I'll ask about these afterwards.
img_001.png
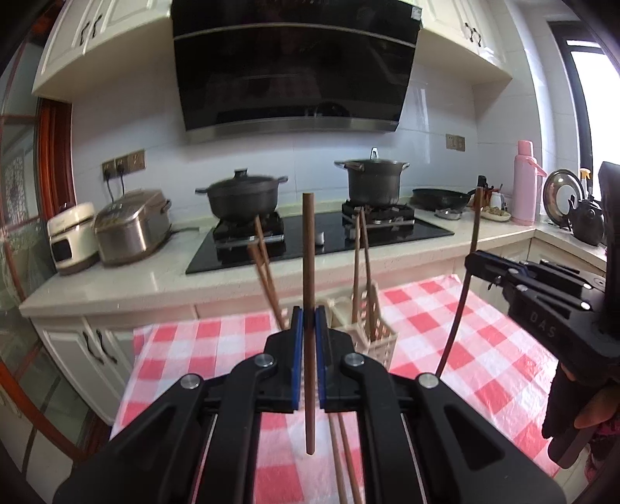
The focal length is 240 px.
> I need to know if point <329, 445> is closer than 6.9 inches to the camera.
no
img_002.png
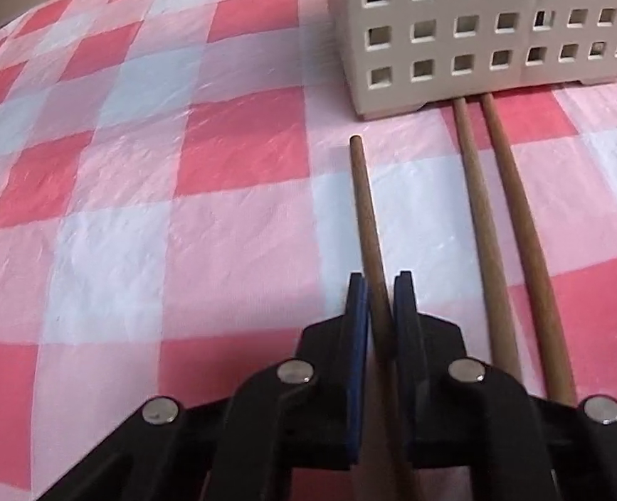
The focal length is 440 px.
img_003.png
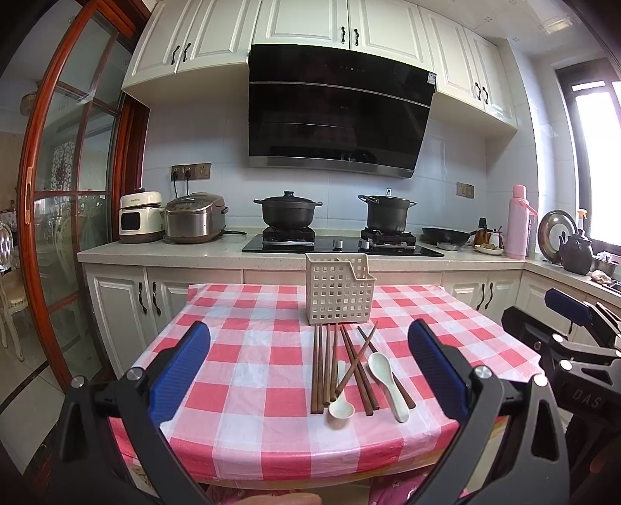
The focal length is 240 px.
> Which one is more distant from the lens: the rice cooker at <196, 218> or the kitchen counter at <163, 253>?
rice cooker
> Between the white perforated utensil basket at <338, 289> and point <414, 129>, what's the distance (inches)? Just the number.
41.1
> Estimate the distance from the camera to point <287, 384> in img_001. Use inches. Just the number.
2.9
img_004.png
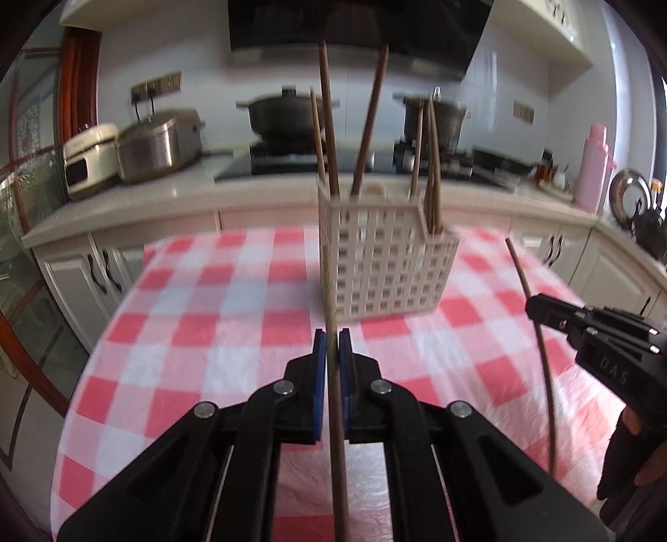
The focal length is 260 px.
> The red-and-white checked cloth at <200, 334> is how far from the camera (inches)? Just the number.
10.6
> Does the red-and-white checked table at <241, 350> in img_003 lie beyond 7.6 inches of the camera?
yes
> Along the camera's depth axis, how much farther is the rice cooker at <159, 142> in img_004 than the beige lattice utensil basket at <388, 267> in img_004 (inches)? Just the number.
10.6
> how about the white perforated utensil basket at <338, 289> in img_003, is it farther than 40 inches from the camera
no
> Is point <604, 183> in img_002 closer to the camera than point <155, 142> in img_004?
yes
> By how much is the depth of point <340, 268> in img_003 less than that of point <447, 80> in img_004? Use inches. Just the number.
10.3
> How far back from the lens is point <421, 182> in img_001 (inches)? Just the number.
46.4
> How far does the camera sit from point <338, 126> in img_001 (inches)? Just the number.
35.3
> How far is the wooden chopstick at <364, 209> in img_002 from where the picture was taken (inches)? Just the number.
5.9
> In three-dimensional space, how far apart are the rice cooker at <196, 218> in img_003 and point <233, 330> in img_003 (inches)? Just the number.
24.4
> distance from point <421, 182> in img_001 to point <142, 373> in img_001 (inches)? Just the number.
55.6
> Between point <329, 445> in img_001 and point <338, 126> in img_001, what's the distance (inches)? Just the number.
40.6
